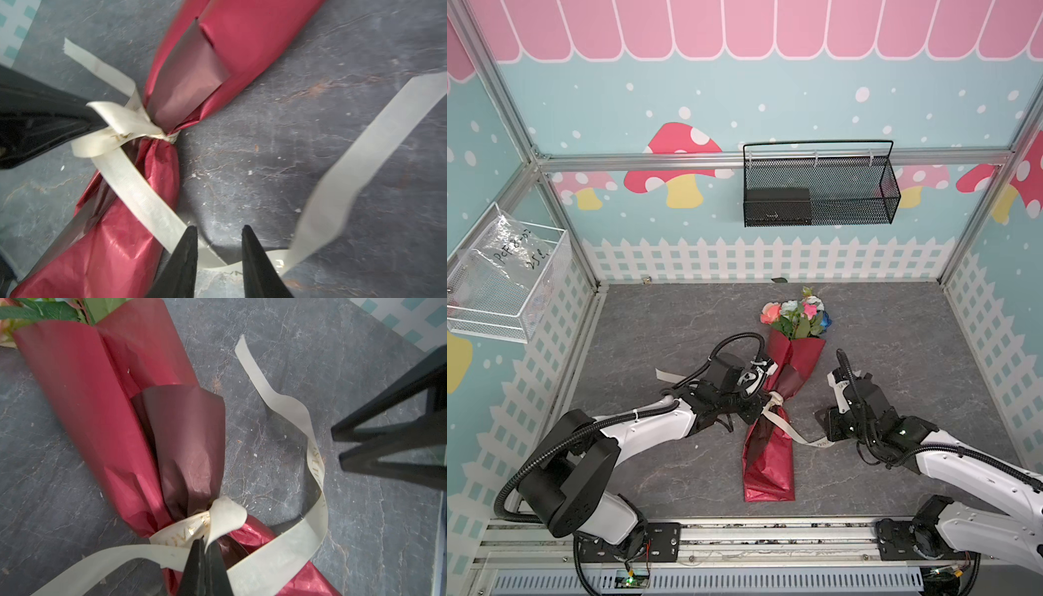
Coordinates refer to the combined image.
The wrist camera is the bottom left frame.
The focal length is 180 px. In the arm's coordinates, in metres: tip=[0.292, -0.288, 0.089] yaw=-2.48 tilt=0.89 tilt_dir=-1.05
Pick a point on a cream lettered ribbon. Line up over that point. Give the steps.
Cream lettered ribbon: pixel (181, 532)
Going straight down, the gripper lands at: (188, 543)
Error right in the picture ≈ -0.011 m
Error up in the picture ≈ 0.009 m
Picture right, in the arm's axes = (cos(yaw), sin(yaw)) = (cos(-2.48), sin(-2.48)) = (-0.789, -0.614)
Picture up, in the arm's axes = (-sin(yaw), cos(yaw)) = (0.614, -0.789)
Move = error right × picture right + error up × picture up = -0.011 × (-0.789, -0.614) + 0.009 × (0.614, -0.789) = (0.014, 0.000) m
New position = tip + move = (0.292, -0.288) + (0.014, 0.000) = (0.306, -0.288) m
Length of the move = √(0.014² + 0.000²) = 0.014 m
Lined up before the move (within 0.02 m)? 0.014 < 0.02, so yes
